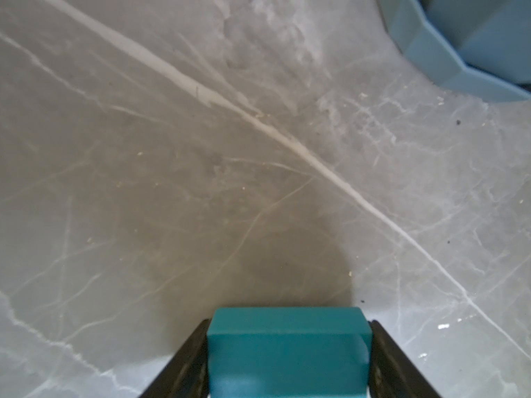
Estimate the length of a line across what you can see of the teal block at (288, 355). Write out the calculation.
True size ~ 5.7 cm
Endpoints: (208, 357), (369, 355)
Apparent size = sqrt((369 - 208)**2 + (357 - 355)**2) = 161 px
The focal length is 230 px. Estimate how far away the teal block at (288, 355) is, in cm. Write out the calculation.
Depth = focal length * true size / apparent size = 230 * 5.7 / 161 = 8.1 cm
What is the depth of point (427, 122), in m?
0.105
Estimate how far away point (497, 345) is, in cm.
12.7
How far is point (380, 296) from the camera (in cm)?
11.1
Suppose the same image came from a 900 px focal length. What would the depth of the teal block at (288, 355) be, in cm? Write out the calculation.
Depth = focal length * true size / apparent size = 900 * 5.7 / 161 = 31.9 cm
